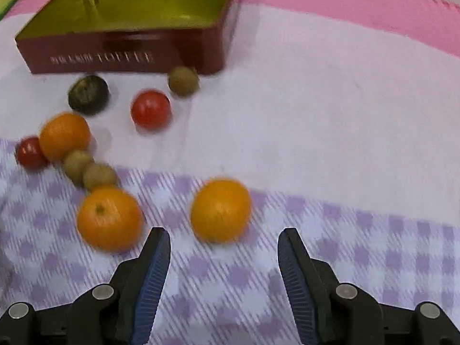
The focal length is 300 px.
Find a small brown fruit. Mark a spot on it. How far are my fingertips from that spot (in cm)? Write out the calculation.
Where the fingertips would meet: pixel (226, 241), depth ≈ 12.9 cm
Small brown fruit: pixel (183, 80), depth ≈ 23.4 cm
Forward = object depth - fingertip depth = 23.4 - 12.9 = 10.5 cm
Right of the fingertips ≈ -3.4 cm
Down from the fingertips ≈ -10.1 cm
Straight-line distance = sqrt(forward^2 + right^2 + down^2) = sqrt(10.5^2 + (-3.4)^2 + (-10.1)^2) = 15.0 cm
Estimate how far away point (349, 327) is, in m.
0.062
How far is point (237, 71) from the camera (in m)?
0.262
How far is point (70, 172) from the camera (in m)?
0.190
